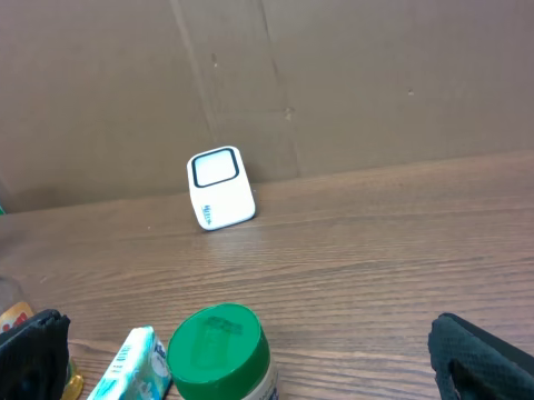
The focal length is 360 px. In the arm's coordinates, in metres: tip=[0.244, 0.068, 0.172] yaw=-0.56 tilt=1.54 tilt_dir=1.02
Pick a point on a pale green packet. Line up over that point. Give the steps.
Pale green packet: at (136, 378)
Going straight down, the gripper lands: below the image
Gap right in the image ≈ -0.134 m
Gap up in the image ≈ 0.114 m
Image right, in the arm's axes = (cos(yaw), sin(yaw)) = (cos(-0.56), sin(-0.56)) = (0.847, -0.531)
Image up, in the arm's axes = (-sin(yaw), cos(yaw)) = (0.531, 0.847)
Move = gap right · image right + gap up · image up = -0.134 · (0.847, -0.531) + 0.114 · (0.531, 0.847) = (-0.053, 0.168) m
Target = tip + move = (0.244, 0.068) + (-0.053, 0.168) = (0.191, 0.236) m
Length of the move = √((-0.053)² + 0.168²) = 0.176 m
Already lined up (within 0.02 m)? 0.176 ≥ 0.02, so no
